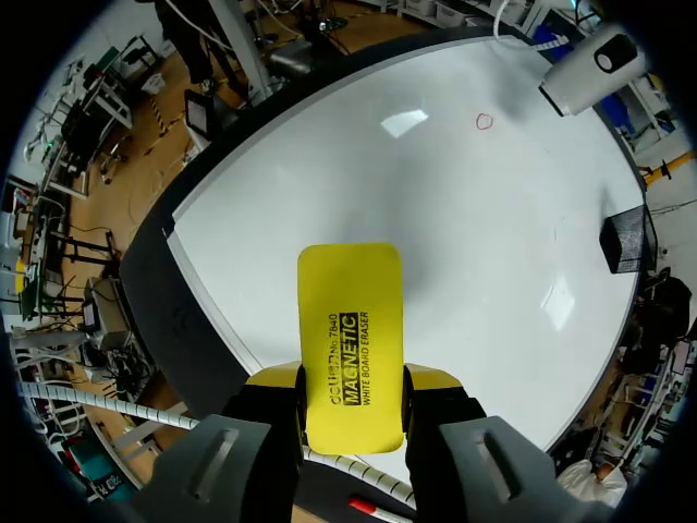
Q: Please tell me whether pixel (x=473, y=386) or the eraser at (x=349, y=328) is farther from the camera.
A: Pixel (x=473, y=386), by depth.
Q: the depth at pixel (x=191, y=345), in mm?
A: Maybe 195 millimetres.
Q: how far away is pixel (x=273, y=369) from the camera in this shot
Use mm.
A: The depth is 86 millimetres.
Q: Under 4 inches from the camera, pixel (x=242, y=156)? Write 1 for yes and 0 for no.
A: 0
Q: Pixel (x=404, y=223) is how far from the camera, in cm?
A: Roughly 19.8 centimetres from the viewpoint.
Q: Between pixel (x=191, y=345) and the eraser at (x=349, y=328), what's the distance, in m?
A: Estimated: 0.215 metres.
